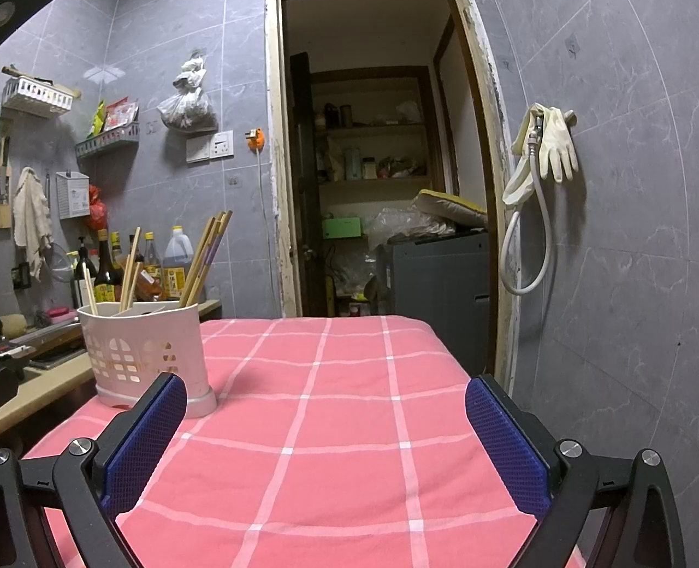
1. The surface at (478, 14) — depth? [inches]
33.6
2. Can you tell if the surface at (181, 175) is more than 17 in away from the camera?
yes
3. Say whether the surface at (400, 374) is located less than 30 in from the camera that shot this.
yes
4. Work out how far the surface at (397, 462) is from the camera's viewpoint. [inches]
10.0
5. what's the real distance the surface at (311, 271) to the surface at (529, 385)
[inches]
46.6
6. Estimate depth: the surface at (311, 271). [inches]
68.7
7. Compared with the surface at (529, 385), is the surface at (347, 37) closer to the camera?
no
8. I need the actual distance from the surface at (400, 374) to the surface at (181, 175), not the on-screen one. [inches]
38.1
